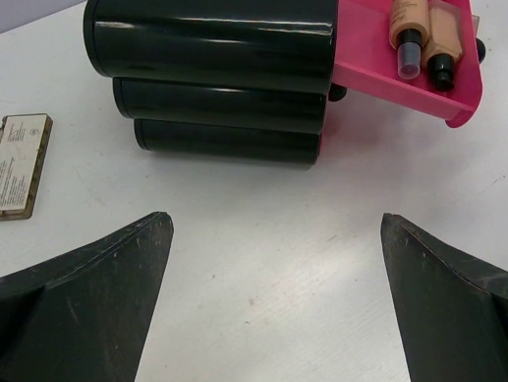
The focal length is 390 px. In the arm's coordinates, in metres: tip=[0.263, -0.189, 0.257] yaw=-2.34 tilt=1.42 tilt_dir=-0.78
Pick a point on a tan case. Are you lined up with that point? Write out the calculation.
Tan case: pixel (16, 165)
Going straight down, the gripper lands at: (273, 329)
Offset right in the image ≈ -0.284 m
Offset up in the image ≈ 0.161 m
Image right, in the arm's axes = (cos(yaw), sin(yaw)) = (cos(-2.34), sin(-2.34)) = (-0.696, -0.718)
Image up, in the arm's axes = (-sin(yaw), cos(yaw)) = (0.718, -0.696)
Move = offset right × image right + offset up × image up = -0.284 × (-0.696, -0.718) + 0.161 × (0.718, -0.696) = (0.313, 0.092) m
Goal = tip + move = (0.263, -0.189) + (0.313, 0.092) = (0.576, -0.097) m
Distance to move = √(0.313² + 0.092²) = 0.326 m
Lined up (within 0.02 m)? 0.326 ≥ 0.02, so no
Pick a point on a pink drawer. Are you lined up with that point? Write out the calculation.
Pink drawer: pixel (369, 37)
Going straight down, the gripper lands at: (273, 329)
Offset right in the image ≈ 0.087 m
Offset up in the image ≈ 0.243 m
Image right, in the arm's axes = (cos(yaw), sin(yaw)) = (cos(-2.34), sin(-2.34)) = (-0.696, -0.718)
Image up, in the arm's axes = (-sin(yaw), cos(yaw)) = (0.718, -0.696)
Move = offset right × image right + offset up × image up = 0.087 × (-0.696, -0.718) + 0.243 × (0.718, -0.696) = (0.114, -0.232) m
Goal = tip + move = (0.263, -0.189) + (0.114, -0.232) = (0.377, -0.421) m
Distance to move = √(0.114² + (-0.232)²) = 0.258 m
Lined up (within 0.02 m)? 0.258 ≥ 0.02, so no
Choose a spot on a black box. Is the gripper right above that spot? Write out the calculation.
Black box: pixel (212, 28)
Going straight down, the gripper lands at: (273, 329)
Offset right in the image ≈ -0.050 m
Offset up in the image ≈ 0.181 m
Image right, in the arm's axes = (cos(yaw), sin(yaw)) = (cos(-2.34), sin(-2.34)) = (-0.696, -0.718)
Image up, in the arm's axes = (-sin(yaw), cos(yaw)) = (0.718, -0.696)
Move = offset right × image right + offset up × image up = -0.050 × (-0.696, -0.718) + 0.181 × (0.718, -0.696) = (0.165, -0.090) m
Goal = tip + move = (0.263, -0.189) + (0.165, -0.090) = (0.428, -0.279) m
Distance to move = √(0.165² + (-0.090)²) = 0.188 m
Lined up (within 0.02 m)? 0.188 ≥ 0.02, so no
